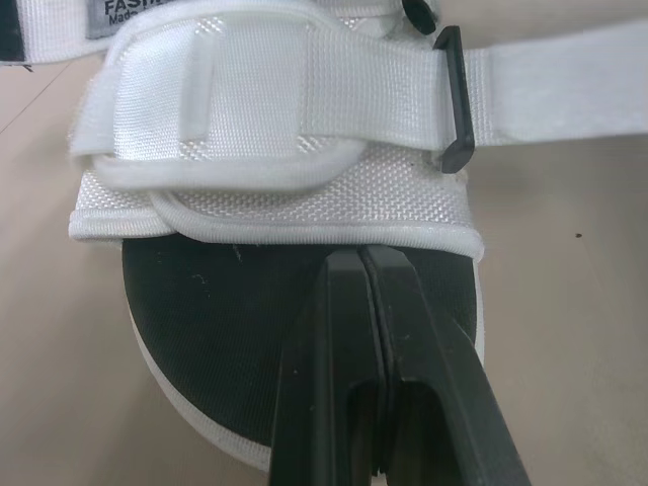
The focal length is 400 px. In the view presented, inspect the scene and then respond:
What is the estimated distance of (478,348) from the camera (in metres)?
0.10

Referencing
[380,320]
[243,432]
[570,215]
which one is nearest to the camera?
[380,320]

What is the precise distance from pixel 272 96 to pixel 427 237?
50 millimetres

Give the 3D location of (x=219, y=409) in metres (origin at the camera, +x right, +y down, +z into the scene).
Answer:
(-0.023, 0.037, 0.087)

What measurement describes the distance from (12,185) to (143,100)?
125mm

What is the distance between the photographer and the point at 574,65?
8.7 centimetres

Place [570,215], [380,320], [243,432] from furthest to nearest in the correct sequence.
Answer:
1. [570,215]
2. [243,432]
3. [380,320]

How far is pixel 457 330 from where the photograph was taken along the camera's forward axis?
0.207ft

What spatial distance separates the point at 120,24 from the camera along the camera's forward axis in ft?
0.36

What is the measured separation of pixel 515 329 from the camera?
101 millimetres

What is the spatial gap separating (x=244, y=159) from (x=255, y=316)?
0.122 feet

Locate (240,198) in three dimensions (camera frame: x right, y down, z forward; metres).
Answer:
(-0.021, -0.010, 0.097)

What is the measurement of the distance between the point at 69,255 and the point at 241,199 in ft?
0.28

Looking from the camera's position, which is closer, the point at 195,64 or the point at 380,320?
the point at 380,320

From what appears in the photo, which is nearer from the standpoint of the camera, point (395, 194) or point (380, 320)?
point (380, 320)

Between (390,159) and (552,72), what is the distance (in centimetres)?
4.0

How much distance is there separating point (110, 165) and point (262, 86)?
0.141 ft

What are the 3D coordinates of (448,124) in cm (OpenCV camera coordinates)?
(2.8, -2.7, 9.2)

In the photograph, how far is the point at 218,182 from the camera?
92mm

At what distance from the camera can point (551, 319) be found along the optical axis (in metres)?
0.10

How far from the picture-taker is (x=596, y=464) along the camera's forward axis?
0.268 feet

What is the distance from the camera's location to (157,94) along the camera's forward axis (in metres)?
0.09

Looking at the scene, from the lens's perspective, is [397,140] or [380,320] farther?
[397,140]
